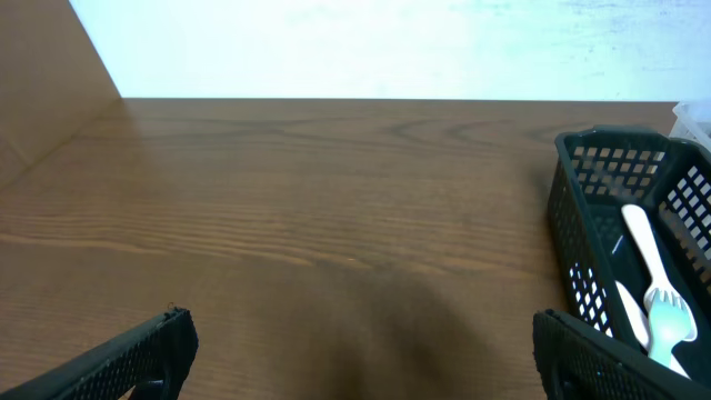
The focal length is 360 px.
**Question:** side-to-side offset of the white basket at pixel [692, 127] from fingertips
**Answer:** Right 33.0 centimetres

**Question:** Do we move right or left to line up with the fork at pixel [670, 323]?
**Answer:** Right

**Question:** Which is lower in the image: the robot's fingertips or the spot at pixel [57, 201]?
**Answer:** The robot's fingertips

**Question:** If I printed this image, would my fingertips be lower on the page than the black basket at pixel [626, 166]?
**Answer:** Yes

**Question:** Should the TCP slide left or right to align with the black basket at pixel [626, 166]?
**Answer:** Right

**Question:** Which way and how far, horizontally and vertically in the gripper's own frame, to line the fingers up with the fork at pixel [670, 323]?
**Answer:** Right 24.1 centimetres / down 13.4 centimetres

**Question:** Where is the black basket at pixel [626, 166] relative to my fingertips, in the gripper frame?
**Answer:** Right 27.6 centimetres / down 5.8 centimetres / forward 27.7 centimetres

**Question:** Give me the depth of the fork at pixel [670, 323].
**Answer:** 27.5 centimetres

